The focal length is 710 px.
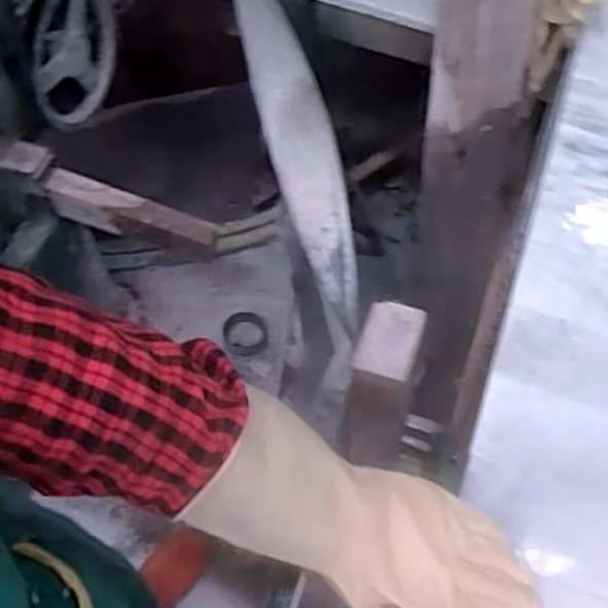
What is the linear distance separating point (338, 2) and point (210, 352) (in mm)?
654

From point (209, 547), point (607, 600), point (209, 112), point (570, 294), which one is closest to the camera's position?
point (607, 600)

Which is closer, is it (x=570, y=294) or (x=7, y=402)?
(x=7, y=402)

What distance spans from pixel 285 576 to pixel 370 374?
2.278ft

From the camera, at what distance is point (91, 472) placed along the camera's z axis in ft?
1.133

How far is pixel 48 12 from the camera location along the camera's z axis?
3.173 ft

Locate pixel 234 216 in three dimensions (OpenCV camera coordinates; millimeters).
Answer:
(-146, -187, 1551)

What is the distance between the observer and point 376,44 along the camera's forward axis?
1.039 metres

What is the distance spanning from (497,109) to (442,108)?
2.58 inches

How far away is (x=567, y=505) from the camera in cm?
54.0

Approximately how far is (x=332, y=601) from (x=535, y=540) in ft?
2.449

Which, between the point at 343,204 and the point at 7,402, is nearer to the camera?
the point at 7,402

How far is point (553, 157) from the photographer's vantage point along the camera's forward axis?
27.57 inches

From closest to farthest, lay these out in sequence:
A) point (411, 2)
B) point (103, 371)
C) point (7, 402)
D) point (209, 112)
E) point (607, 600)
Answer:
point (7, 402) < point (103, 371) < point (607, 600) < point (411, 2) < point (209, 112)

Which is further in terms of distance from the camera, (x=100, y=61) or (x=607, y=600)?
(x=100, y=61)

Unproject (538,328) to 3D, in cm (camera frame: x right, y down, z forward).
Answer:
(20.9, 2.2, 61.8)

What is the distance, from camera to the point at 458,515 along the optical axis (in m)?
0.510

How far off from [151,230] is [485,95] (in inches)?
19.81

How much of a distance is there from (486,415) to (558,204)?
23.5cm

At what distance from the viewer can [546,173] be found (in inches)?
27.22

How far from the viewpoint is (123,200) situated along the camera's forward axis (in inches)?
41.31

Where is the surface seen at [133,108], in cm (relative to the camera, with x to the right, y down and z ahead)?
(-38.6, -44.4, 168.0)

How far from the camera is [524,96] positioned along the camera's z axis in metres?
0.837
